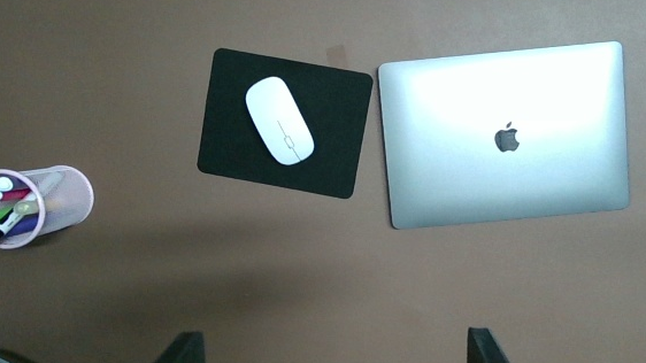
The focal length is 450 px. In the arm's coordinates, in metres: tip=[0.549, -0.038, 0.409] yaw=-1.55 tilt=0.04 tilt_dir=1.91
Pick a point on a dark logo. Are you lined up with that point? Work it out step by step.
Dark logo: pixel (505, 138)
Going straight down, the gripper lands at: (372, 187)
Error right in the picture ≈ 0.168 m
Error up in the picture ≈ 0.061 m
Picture right, in the arm's axes = (cos(yaw), sin(yaw)) = (cos(-1.55), sin(-1.55)) = (0.021, -1.000)
Picture up, in the arm's axes = (-sin(yaw), cos(yaw)) = (1.000, 0.021)
Move = error right × picture right + error up × picture up = 0.168 × (0.021, -1.000) + 0.061 × (1.000, 0.021) = (0.065, -0.167) m
Target = tip + move = (0.549, -0.038) + (0.065, -0.167) = (0.614, -0.205) m
Distance to move = √(0.065² + (-0.167)²) = 0.179 m
Lined up (within 0.02 m)? 0.179 ≥ 0.02, so no
